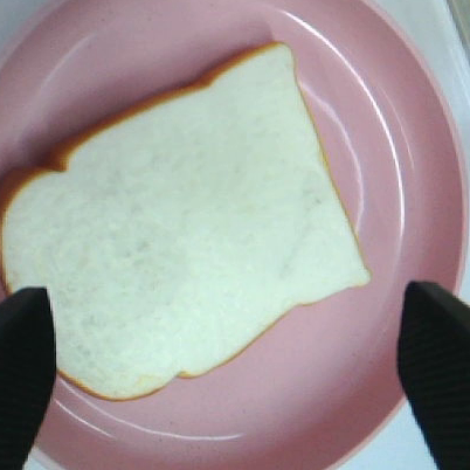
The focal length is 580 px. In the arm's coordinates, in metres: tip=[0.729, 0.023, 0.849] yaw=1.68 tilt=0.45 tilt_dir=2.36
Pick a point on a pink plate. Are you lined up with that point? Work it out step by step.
Pink plate: pixel (156, 18)
Going straight down, the gripper lands at: (129, 240)
Gap right in the picture ≈ 0.014 m
Gap up in the picture ≈ 0.081 m
Picture right, in the arm's axes = (cos(yaw), sin(yaw)) = (cos(1.68), sin(1.68)) = (-0.109, 0.994)
Picture up, in the arm's axes = (-sin(yaw), cos(yaw)) = (-0.994, -0.109)
Move = gap right * picture right + gap up * picture up = 0.014 * (-0.109, 0.994) + 0.081 * (-0.994, -0.109) = (-0.082, 0.005) m
Goal = tip + move = (0.729, 0.023) + (-0.082, 0.005) = (0.647, 0.028) m
Length of the move = sqrt((-0.082)^2 + 0.005^2) = 0.082 m
Lined up (within 0.02 m)? 0.082 >= 0.02, so no
